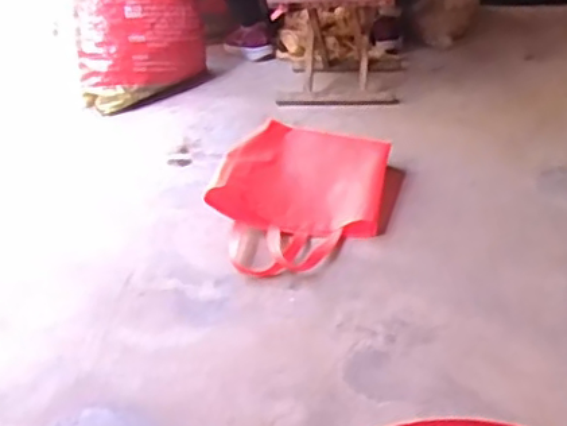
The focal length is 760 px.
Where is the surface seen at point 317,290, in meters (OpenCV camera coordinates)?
(0.058, 0.132, 1.308)

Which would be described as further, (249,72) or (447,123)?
(249,72)

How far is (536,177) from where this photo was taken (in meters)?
1.55

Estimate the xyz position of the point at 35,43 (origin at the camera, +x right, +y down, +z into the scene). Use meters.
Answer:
(-0.649, -0.443, 2.002)

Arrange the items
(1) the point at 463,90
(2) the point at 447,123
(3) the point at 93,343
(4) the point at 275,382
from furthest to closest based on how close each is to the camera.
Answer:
(1) the point at 463,90 → (2) the point at 447,123 → (3) the point at 93,343 → (4) the point at 275,382

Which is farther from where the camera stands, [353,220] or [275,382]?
[353,220]

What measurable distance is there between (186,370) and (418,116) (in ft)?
3.08

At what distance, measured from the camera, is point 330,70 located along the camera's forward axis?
207.2 cm

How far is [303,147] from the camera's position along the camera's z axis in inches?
64.56

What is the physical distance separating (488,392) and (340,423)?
0.22m

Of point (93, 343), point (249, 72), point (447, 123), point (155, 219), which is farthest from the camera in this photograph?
point (249, 72)

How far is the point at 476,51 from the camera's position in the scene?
2.21m

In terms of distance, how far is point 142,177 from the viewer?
1737 mm

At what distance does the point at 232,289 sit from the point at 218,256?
0.11 metres

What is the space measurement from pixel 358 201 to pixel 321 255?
0.16 metres

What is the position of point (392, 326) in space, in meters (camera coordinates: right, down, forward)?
(0.173, 0.181, 1.215)

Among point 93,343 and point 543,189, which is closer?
point 93,343

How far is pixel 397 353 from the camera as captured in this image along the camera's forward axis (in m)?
1.16

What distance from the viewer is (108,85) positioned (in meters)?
2.06

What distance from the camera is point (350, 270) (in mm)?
1340

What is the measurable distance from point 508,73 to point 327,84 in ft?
1.60

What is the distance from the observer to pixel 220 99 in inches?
81.77

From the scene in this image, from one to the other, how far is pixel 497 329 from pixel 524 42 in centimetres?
129.2
